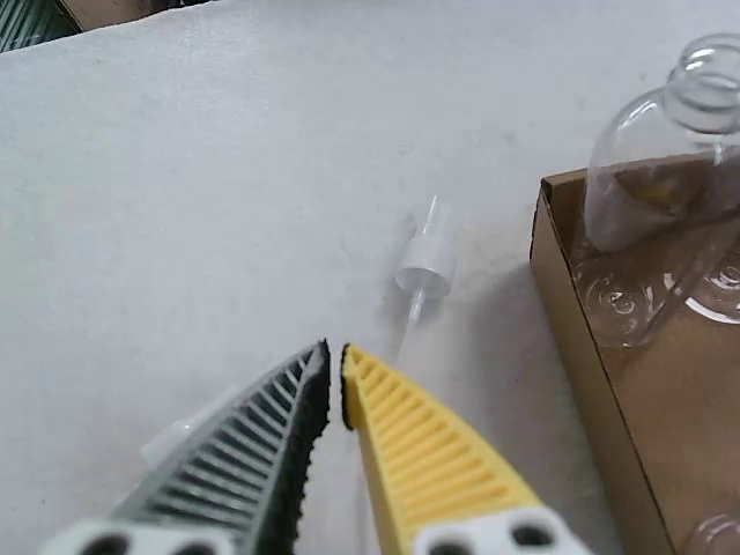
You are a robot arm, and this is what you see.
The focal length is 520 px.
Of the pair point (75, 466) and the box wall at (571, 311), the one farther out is point (75, 466).
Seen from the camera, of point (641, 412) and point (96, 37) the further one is point (96, 37).
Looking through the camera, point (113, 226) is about 274 mm away.
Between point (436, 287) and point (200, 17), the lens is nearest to point (436, 287).
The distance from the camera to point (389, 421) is 107 mm.
